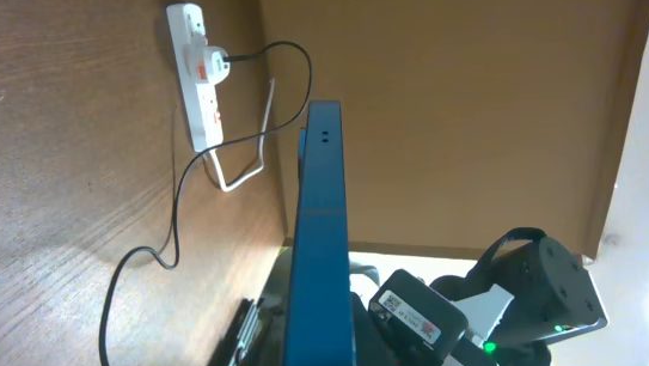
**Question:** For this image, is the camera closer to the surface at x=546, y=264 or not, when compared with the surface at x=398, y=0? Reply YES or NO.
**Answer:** YES.

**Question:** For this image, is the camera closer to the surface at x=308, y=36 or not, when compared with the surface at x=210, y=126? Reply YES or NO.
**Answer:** NO.

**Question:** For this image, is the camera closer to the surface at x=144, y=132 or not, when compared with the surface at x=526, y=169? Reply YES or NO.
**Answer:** YES.

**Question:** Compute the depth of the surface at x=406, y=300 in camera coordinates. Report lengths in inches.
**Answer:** 7.4 in.

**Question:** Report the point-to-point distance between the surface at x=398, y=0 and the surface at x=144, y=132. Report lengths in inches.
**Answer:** 23.4 in.

